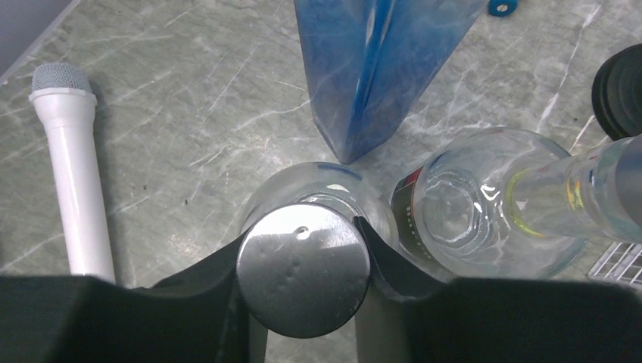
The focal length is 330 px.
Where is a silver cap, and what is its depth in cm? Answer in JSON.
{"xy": [303, 260], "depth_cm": 8.5}
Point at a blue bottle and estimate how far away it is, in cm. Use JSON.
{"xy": [380, 43], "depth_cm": 11.5}
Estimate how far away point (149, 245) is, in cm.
31.6
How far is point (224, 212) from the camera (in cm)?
31.9
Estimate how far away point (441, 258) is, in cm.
19.8
